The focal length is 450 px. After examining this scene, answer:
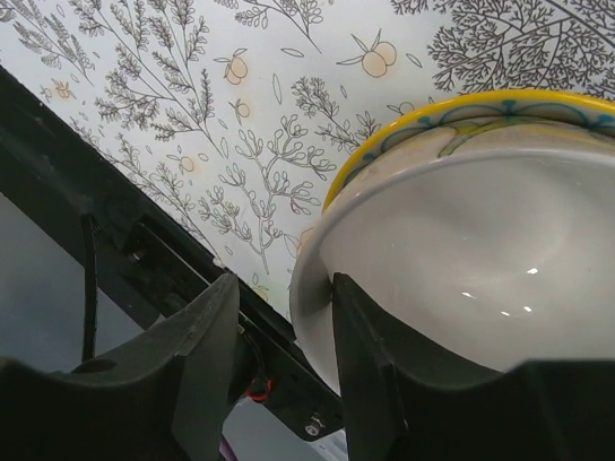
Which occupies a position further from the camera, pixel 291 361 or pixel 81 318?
pixel 81 318

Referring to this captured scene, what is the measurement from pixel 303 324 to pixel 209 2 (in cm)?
14.9

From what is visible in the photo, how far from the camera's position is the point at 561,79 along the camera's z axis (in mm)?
158

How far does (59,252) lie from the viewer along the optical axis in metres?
0.368

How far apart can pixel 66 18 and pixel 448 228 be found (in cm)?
22.9

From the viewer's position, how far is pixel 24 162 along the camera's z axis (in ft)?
1.058

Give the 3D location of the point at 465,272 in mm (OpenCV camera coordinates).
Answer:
(63, 17, 181)

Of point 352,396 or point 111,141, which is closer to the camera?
point 352,396

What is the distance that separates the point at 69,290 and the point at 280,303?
0.233 meters

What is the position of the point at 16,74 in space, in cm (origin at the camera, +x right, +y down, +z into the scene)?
(-18.8, -10.1, 27.5)

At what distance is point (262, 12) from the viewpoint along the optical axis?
7.43 inches

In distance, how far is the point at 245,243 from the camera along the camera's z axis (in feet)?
0.871

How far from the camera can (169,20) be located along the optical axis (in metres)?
0.210

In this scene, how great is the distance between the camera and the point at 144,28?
0.714 feet

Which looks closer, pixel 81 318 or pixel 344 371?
pixel 344 371

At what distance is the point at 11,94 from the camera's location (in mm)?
289

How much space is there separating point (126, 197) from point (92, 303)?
0.245 feet
